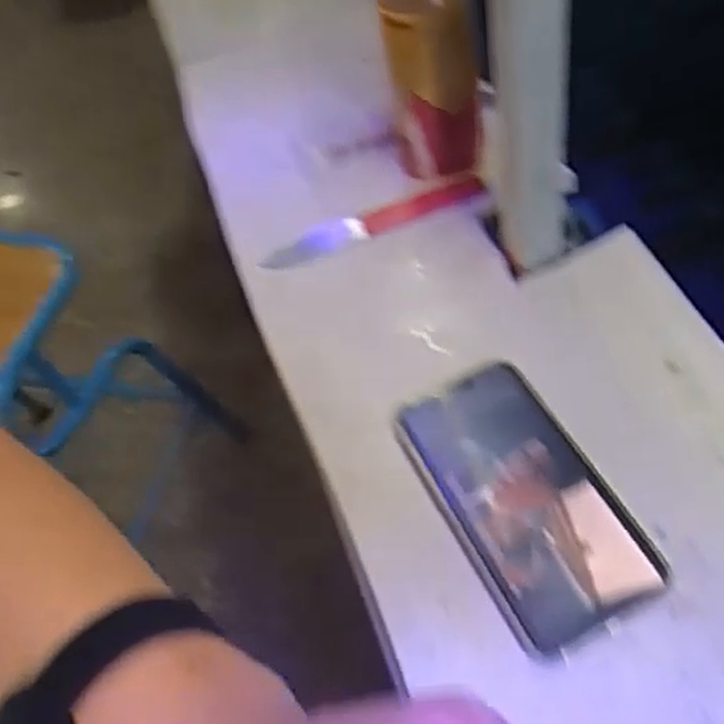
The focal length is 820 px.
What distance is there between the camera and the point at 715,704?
0.37m

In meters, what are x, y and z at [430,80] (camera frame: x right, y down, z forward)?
(0.051, -0.212, 0.600)

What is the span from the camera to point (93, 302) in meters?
1.64

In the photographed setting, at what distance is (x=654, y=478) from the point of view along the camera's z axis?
17.32 inches

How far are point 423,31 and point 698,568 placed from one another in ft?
1.24

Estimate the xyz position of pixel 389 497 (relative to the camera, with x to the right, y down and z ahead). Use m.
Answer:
(0.017, 0.078, 0.488)

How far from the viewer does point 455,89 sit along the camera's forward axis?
1.991 feet

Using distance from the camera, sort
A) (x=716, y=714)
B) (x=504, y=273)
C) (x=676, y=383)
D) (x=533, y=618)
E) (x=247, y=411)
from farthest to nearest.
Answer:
(x=247, y=411)
(x=504, y=273)
(x=676, y=383)
(x=533, y=618)
(x=716, y=714)

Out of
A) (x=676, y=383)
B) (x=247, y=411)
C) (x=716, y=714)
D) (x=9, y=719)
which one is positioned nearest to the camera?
(x=9, y=719)

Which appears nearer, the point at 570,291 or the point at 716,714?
the point at 716,714

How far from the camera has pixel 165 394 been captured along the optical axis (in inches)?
52.20

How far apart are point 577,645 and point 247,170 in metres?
0.44

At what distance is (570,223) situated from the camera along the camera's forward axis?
0.56 meters

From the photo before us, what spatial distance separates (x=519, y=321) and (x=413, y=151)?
0.17 meters

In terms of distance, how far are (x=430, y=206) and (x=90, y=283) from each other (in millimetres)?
1246

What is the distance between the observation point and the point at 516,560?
0.42m

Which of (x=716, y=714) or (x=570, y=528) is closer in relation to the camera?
(x=716, y=714)

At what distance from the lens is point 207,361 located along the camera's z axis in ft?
5.18

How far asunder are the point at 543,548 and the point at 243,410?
1153 mm

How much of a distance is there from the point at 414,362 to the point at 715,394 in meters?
0.18

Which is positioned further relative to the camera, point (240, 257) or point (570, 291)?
point (240, 257)

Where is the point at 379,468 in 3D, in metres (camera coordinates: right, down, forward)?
(0.011, 0.061, 0.484)

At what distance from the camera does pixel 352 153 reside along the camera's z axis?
2.124 ft
